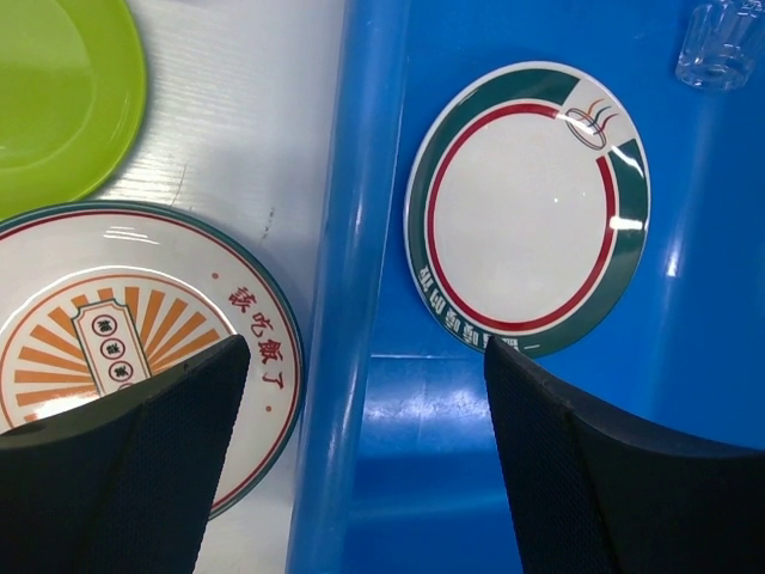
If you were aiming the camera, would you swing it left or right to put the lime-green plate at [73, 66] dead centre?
left
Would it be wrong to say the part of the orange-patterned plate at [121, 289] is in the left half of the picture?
no
